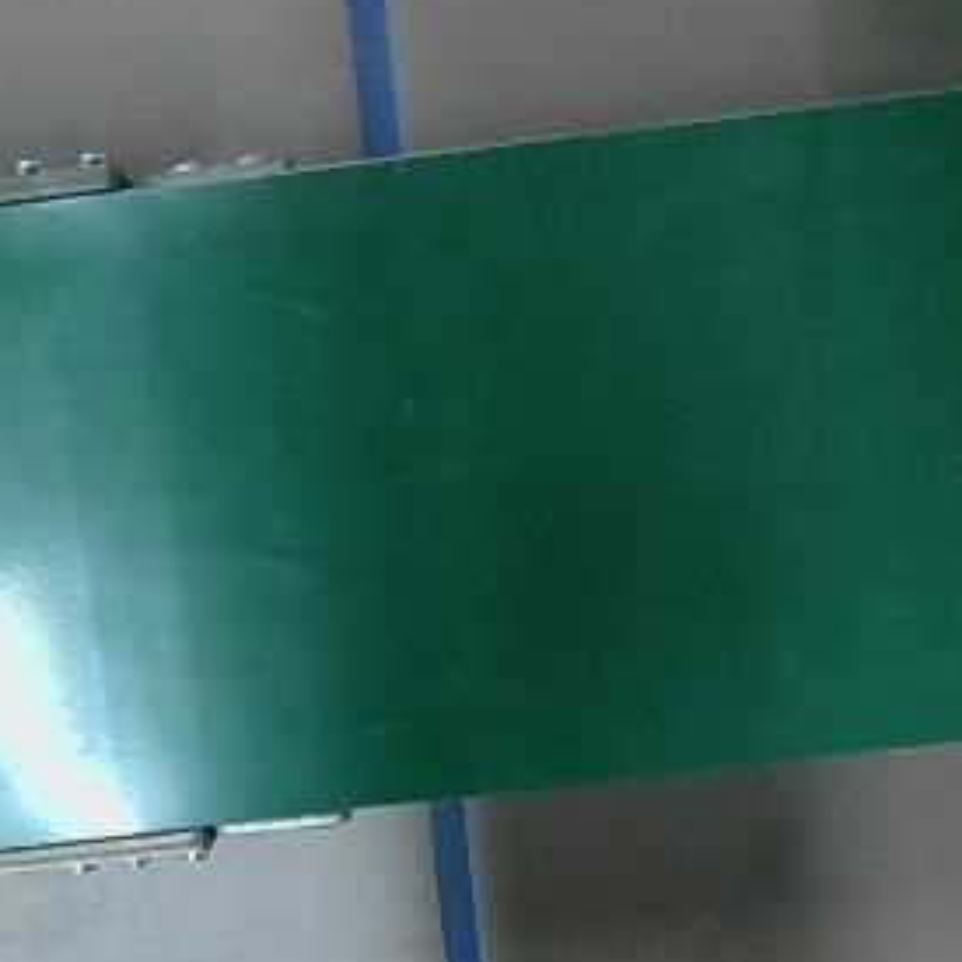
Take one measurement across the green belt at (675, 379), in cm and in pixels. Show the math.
Actual size ≈ 14.6 cm
Edge pixels: (646, 131), (722, 763)
Size in the image = √((722 − 646)² + (763 − 131)²) = 637 px
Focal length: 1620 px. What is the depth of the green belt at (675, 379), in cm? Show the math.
Distance = focal length × actual size / size in the image = 1620 × 14.6 / 637 = 37.1 cm
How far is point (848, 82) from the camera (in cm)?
43.1
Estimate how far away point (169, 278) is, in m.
0.37
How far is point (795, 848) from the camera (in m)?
0.47
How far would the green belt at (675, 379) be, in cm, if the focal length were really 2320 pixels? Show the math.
Distance = focal length × actual size / size in the image = 2320 × 14.6 / 637 = 53.2 cm
